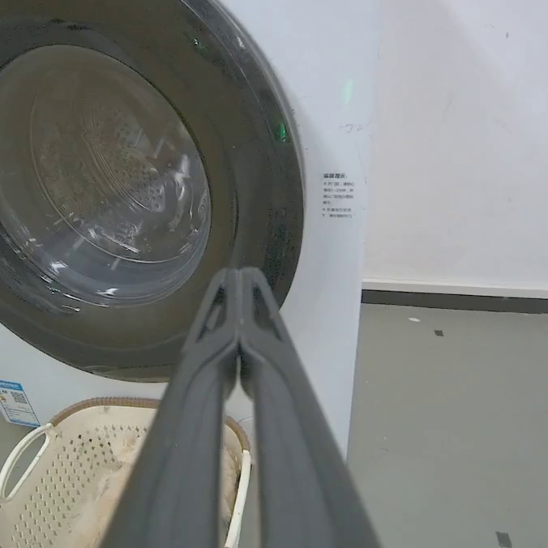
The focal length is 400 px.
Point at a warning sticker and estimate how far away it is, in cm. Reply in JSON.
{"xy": [340, 186], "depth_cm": 38.7}
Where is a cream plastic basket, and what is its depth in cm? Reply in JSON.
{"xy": [33, 515], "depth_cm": 52.0}
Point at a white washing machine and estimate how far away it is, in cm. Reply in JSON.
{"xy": [120, 112], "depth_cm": 44.4}
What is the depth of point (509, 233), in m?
0.87
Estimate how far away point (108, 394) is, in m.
0.62
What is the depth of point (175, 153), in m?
0.46
